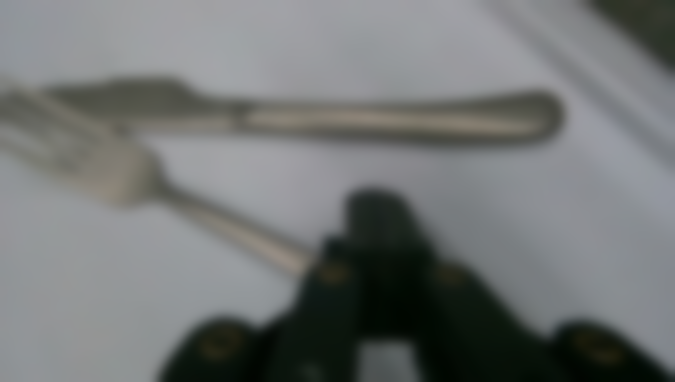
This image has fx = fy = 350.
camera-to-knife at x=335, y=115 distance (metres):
0.120
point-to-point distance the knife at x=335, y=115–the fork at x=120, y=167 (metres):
0.077
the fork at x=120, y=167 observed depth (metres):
0.119
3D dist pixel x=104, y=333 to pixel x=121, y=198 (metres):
0.043
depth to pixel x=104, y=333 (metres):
0.105
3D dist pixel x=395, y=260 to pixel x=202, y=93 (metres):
0.097
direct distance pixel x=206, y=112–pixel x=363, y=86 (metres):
0.058
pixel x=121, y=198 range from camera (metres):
0.116
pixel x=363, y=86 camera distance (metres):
0.127
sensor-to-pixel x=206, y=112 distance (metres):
0.122
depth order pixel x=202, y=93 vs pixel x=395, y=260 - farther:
pixel x=202, y=93
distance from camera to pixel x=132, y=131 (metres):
0.124
